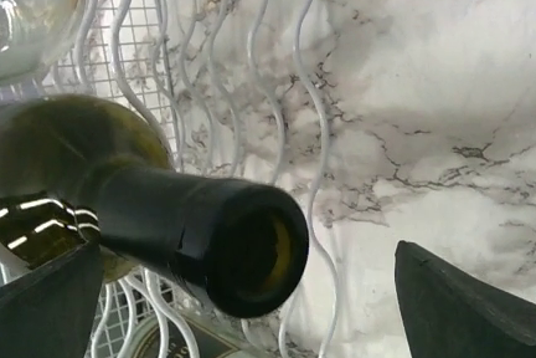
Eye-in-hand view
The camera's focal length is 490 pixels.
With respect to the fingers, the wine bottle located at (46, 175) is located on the left.
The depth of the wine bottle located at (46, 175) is 6.2 in.
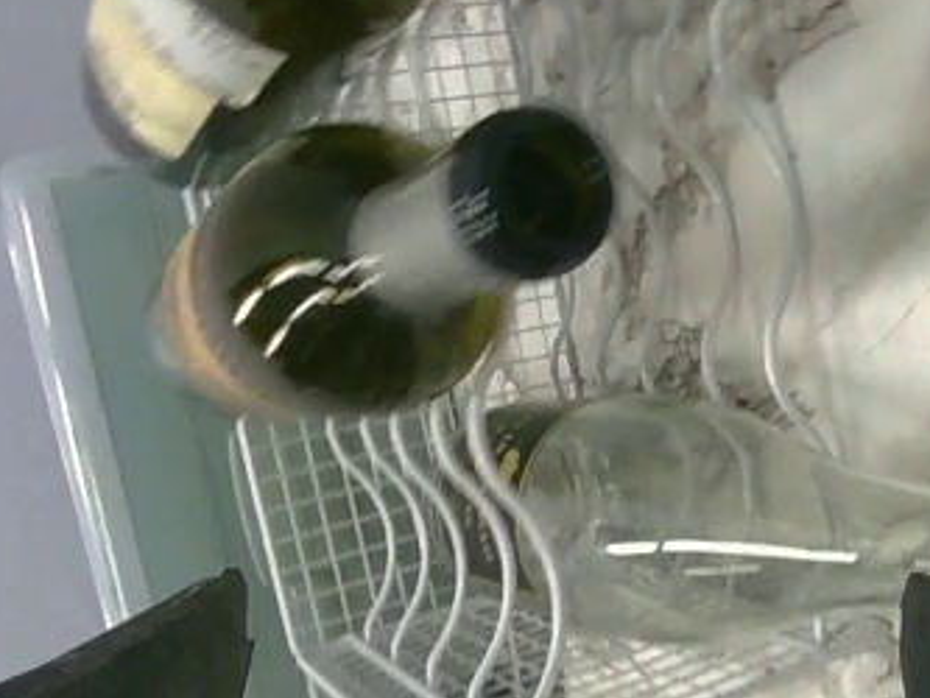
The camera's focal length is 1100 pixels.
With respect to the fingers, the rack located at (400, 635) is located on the left.
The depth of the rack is 15.9 in.
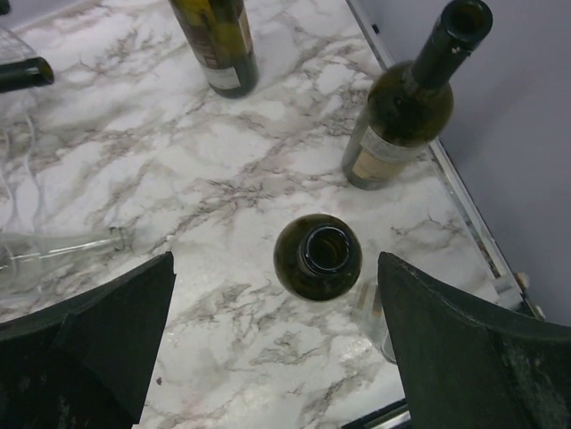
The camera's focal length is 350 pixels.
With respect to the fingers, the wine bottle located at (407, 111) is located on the right.
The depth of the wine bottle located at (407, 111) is 11.1 in.
